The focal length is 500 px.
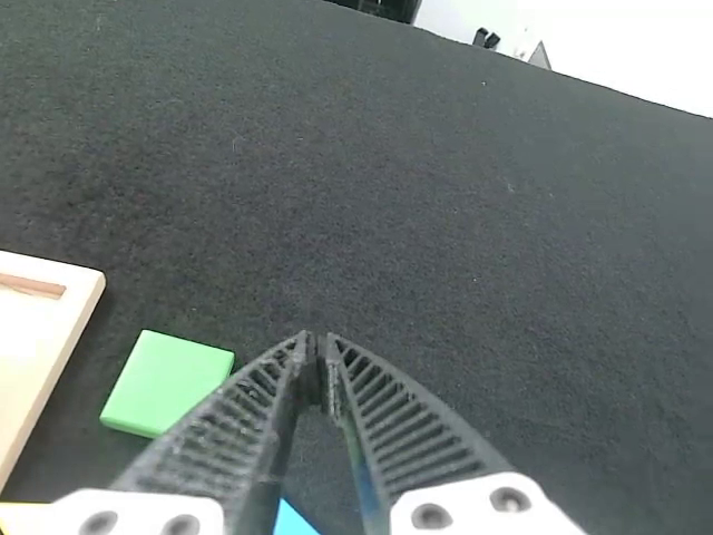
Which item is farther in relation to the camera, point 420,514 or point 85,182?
point 85,182

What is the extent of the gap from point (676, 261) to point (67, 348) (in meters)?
0.32

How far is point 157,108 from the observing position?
10.67 inches

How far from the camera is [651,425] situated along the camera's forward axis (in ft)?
0.74

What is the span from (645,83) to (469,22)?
295 millimetres

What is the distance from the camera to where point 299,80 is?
0.32m

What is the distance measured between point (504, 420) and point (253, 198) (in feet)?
0.49

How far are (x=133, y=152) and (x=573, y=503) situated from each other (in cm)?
24.6

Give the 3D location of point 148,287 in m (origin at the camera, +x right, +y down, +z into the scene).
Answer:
(-0.082, 0.011, 0.206)

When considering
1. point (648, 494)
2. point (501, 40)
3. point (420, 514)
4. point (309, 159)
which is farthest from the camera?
point (501, 40)

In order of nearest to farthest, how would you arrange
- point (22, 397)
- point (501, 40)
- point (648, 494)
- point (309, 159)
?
point (22, 397) < point (648, 494) < point (309, 159) < point (501, 40)

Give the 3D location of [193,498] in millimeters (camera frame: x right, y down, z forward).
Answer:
(-23, 35, 75)

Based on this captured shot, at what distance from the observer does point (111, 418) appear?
170 millimetres

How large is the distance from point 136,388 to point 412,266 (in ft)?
0.43

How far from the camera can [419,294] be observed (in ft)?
0.77

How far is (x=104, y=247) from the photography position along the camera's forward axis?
0.696 ft

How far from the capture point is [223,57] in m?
0.32

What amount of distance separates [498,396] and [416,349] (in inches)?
1.55

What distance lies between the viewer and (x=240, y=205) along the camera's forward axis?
0.791ft

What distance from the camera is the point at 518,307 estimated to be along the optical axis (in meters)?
0.24

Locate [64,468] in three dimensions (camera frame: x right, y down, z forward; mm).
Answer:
(-93, 67, 164)

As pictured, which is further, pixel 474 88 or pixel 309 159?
pixel 474 88

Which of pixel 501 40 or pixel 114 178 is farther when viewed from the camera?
pixel 501 40
